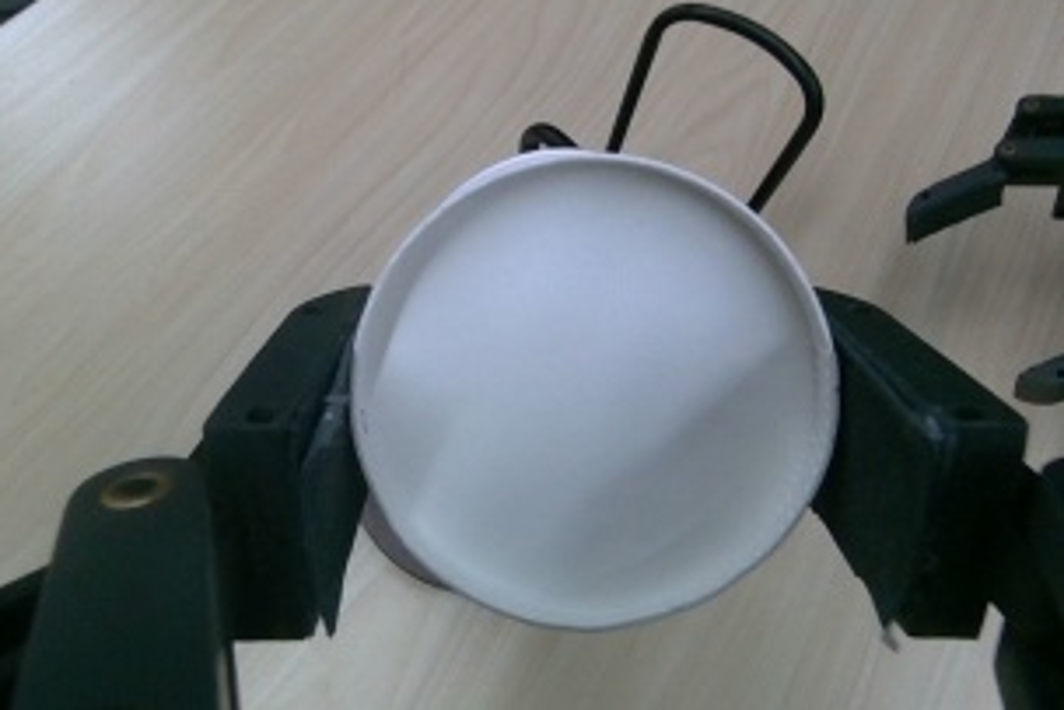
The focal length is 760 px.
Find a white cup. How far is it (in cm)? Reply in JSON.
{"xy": [596, 361], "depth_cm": 8.5}
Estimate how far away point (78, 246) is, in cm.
34.5
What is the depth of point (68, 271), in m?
0.34
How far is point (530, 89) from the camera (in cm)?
40.8
